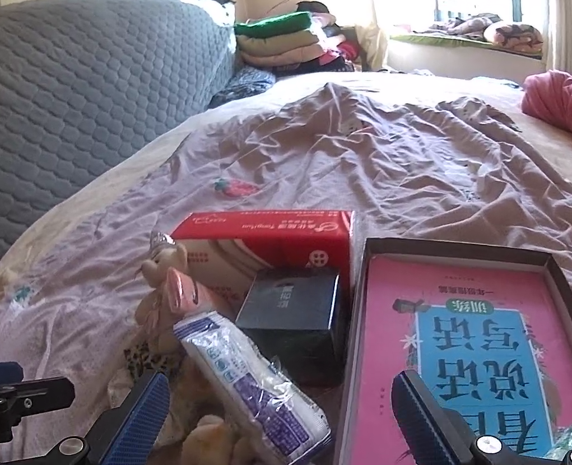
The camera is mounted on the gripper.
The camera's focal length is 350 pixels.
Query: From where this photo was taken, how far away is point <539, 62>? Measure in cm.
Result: 215.1 cm
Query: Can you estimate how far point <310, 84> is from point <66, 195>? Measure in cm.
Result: 110.4 cm
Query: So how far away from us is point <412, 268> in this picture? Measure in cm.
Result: 34.9 cm
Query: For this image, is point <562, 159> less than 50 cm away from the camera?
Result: no
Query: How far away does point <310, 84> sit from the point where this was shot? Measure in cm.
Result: 142.7 cm
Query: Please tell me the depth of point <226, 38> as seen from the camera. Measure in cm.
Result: 160.3 cm
